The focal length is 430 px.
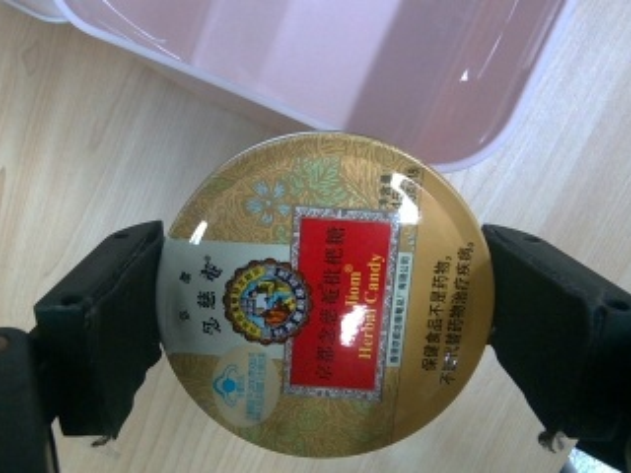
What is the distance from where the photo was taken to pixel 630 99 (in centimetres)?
25.0

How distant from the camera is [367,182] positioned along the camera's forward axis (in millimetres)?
83

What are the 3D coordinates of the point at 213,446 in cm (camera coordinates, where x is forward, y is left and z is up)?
(28.4, 6.9, -14.2)

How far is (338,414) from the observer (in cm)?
9.0

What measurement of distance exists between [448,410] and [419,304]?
219 mm

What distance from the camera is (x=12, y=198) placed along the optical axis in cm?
26.7

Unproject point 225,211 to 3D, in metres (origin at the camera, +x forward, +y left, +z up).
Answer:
(0.084, 0.018, 0.005)

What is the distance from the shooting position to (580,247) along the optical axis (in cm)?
26.0

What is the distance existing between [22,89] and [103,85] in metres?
0.055

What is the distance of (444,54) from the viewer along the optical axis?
248mm

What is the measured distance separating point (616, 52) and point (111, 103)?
29.2cm

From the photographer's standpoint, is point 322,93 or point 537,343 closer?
point 537,343

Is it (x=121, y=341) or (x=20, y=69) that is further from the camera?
(x=20, y=69)

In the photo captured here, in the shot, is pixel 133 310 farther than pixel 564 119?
No

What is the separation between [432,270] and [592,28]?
237mm

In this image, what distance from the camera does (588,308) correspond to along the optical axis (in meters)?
0.068

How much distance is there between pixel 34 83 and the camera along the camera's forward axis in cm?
25.7
